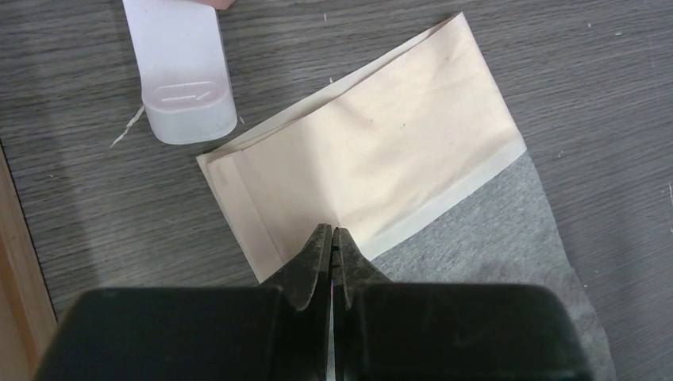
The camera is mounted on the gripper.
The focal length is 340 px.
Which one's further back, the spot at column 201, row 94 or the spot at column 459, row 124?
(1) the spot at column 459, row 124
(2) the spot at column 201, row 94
(1)
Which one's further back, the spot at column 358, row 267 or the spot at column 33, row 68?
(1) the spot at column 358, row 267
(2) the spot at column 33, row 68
(2)
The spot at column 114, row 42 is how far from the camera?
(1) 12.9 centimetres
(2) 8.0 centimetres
(1)
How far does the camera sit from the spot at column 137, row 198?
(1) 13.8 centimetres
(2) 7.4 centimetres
(1)
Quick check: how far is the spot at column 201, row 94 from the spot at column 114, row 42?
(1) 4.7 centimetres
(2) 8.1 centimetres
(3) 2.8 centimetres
(1)
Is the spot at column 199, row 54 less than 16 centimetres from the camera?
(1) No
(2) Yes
(2)
